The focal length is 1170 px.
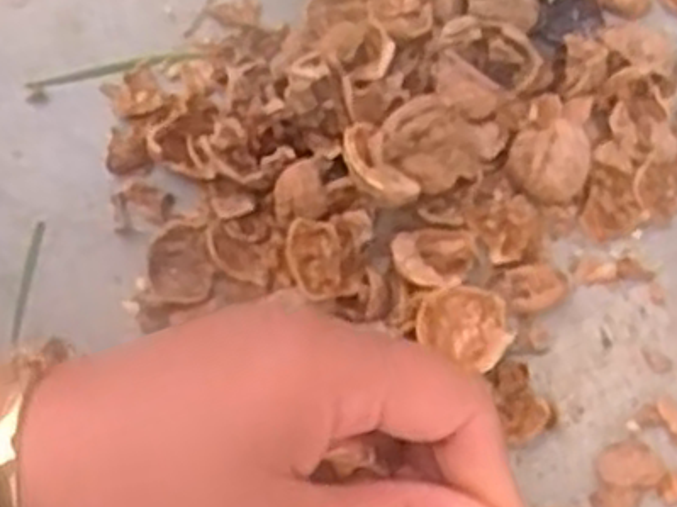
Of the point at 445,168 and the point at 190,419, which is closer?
the point at 190,419

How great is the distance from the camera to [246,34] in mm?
471

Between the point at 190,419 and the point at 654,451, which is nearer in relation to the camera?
the point at 190,419

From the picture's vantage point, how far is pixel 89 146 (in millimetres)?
443

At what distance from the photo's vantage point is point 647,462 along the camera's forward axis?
394 millimetres

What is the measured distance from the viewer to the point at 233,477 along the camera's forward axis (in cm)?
25.5

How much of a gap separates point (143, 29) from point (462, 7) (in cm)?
13.0

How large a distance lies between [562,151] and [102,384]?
0.214 metres

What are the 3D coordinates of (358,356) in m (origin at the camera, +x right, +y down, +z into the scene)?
(0.005, 0.024, 0.270)

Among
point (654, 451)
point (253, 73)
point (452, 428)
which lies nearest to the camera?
point (452, 428)

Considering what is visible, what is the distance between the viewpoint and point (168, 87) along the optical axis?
1.493 feet

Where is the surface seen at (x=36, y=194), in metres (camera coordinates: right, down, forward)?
(-0.113, -0.022, 0.438)

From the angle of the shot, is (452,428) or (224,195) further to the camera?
(224,195)

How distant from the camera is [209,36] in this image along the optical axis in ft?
1.546

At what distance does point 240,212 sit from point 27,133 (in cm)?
9.0

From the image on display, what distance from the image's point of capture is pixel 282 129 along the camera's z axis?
16.54 inches

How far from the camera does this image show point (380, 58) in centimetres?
44.6

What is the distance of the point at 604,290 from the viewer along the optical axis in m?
0.428

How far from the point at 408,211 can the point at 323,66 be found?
0.062m

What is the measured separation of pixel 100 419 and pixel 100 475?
1.3 cm

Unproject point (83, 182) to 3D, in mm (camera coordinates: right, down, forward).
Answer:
(-95, -27, 438)

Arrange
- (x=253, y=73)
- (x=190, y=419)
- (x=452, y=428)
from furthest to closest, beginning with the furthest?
(x=253, y=73) > (x=452, y=428) > (x=190, y=419)

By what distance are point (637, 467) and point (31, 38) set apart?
0.283 m
